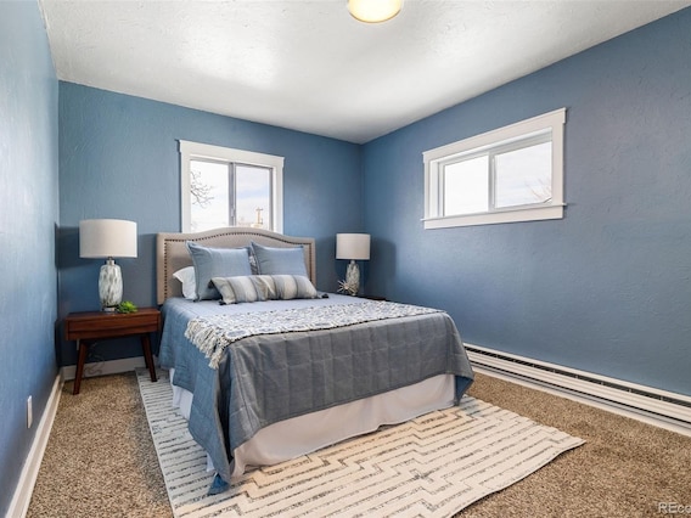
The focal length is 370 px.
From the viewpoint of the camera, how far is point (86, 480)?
5.53 ft

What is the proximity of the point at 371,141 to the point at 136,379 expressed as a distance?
370cm

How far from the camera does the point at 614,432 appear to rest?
2.18 m

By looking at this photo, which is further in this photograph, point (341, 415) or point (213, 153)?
point (213, 153)

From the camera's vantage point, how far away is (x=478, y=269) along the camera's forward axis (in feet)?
11.5

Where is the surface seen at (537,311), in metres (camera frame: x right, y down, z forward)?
(1.55, 0.43, 3.02)

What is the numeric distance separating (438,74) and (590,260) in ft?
6.16

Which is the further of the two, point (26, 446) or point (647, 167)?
point (647, 167)

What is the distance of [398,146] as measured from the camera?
4.45 metres

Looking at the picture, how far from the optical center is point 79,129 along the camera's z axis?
3.26m

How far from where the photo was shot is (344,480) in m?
1.70

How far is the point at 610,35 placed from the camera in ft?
8.37

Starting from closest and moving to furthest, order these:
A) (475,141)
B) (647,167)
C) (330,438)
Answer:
(330,438) → (647,167) → (475,141)

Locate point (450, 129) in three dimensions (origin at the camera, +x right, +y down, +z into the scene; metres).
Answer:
(1.07, -1.31, 3.79)

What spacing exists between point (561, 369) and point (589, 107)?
1935mm

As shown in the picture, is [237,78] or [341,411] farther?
[237,78]

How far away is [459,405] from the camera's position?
2.57 meters

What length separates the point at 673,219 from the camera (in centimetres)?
231

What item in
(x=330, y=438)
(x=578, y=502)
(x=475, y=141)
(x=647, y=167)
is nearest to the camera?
(x=578, y=502)

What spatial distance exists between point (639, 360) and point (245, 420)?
2.49 m

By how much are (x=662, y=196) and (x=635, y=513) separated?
1.86 m

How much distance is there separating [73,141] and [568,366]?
4420mm

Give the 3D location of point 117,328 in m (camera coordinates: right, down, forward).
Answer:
(-1.76, 0.54, 2.91)
